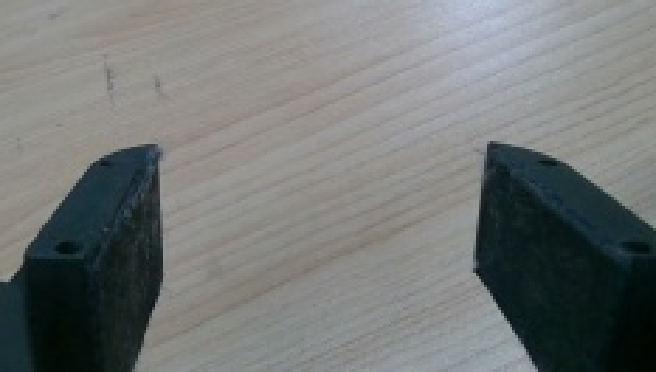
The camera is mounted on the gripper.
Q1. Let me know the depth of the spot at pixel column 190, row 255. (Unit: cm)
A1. about 19.4 cm

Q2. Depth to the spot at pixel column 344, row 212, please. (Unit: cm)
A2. about 19.7 cm

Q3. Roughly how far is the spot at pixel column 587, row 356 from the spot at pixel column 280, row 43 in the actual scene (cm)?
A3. about 21.1 cm

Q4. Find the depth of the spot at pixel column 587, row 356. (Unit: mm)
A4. about 69 mm

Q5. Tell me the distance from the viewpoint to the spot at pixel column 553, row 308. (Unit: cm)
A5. about 7.5 cm

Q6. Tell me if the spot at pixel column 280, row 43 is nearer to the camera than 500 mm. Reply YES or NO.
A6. YES

